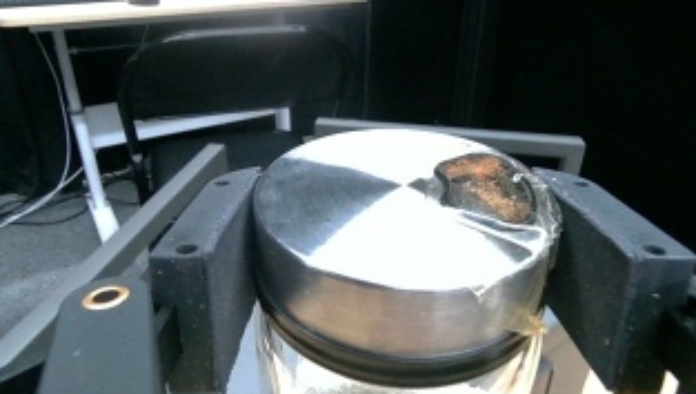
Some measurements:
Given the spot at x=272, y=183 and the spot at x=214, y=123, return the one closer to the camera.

The spot at x=272, y=183.

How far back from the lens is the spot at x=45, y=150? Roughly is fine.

I'd say 1.93 m.

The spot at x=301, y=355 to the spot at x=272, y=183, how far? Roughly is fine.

The distance is about 0.03 m.

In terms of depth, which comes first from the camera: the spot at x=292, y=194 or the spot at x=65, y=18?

Pretty sure it's the spot at x=292, y=194.

